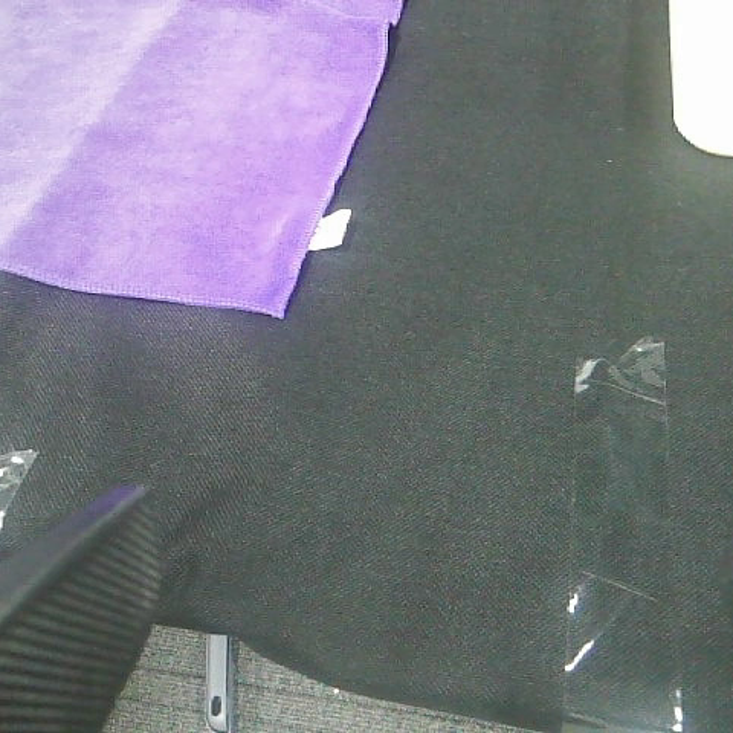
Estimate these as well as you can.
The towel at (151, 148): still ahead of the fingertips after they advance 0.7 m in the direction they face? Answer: no
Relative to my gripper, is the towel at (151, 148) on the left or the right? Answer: left
